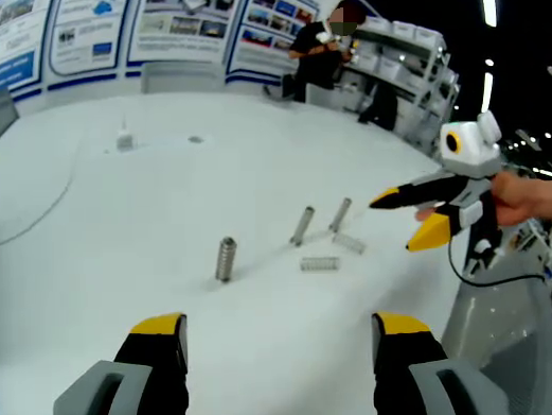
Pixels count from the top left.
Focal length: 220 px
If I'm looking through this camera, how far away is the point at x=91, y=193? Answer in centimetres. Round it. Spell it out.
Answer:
twenty-six centimetres
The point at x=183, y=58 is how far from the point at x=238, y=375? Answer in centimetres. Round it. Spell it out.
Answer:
two hundred twenty-four centimetres
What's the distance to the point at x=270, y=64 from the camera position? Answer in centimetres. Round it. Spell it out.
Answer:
two hundred fifteen centimetres
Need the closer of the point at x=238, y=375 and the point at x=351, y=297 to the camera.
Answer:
the point at x=238, y=375
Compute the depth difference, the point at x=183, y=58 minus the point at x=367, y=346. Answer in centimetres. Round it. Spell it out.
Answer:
one hundred forty-one centimetres
